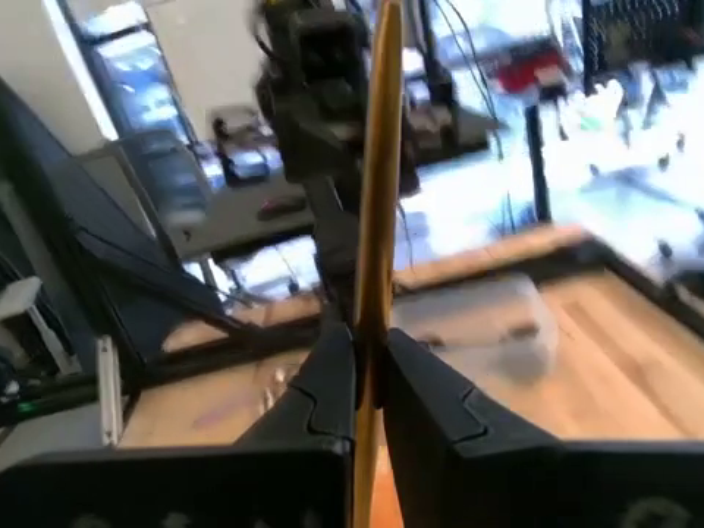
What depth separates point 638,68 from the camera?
2030mm

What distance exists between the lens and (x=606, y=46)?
1.970 meters

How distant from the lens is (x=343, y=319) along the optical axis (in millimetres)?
730

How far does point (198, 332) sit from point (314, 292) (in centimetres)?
21.7

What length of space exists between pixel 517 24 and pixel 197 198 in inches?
97.82

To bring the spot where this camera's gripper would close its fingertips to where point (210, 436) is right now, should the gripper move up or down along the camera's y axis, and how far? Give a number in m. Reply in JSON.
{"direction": "down", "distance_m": 0.202}

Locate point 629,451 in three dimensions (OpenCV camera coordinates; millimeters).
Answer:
(21, 14, 37)

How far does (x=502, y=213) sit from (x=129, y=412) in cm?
266.4

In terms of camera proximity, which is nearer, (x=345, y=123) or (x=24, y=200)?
(x=345, y=123)

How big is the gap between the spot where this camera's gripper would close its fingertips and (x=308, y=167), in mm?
250

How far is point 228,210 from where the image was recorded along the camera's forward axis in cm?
131.8

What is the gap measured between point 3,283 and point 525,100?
288.4 centimetres

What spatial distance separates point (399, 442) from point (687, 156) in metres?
3.721

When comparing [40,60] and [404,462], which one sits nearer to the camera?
[404,462]

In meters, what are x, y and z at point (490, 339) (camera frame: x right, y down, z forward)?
(0.176, 0.097, 0.615)

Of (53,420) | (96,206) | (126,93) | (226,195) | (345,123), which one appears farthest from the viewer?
(126,93)

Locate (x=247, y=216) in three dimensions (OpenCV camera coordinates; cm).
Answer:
(-27.0, -12.2, 121.0)

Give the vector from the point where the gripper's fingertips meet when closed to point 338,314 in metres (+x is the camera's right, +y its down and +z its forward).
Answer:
(-0.028, 0.061, 0.635)

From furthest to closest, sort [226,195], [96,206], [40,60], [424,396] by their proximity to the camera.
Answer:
[40,60] → [96,206] → [226,195] → [424,396]

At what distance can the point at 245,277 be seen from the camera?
2.922m

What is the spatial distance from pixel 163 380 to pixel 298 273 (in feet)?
6.742

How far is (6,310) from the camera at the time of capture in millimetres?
1421

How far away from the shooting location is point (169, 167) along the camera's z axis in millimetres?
2102

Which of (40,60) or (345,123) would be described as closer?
(345,123)

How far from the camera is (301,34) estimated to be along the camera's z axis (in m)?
0.348

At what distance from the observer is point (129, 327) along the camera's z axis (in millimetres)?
703

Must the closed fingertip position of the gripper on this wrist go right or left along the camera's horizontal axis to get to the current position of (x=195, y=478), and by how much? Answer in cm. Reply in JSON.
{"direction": "left", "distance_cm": 1.7}
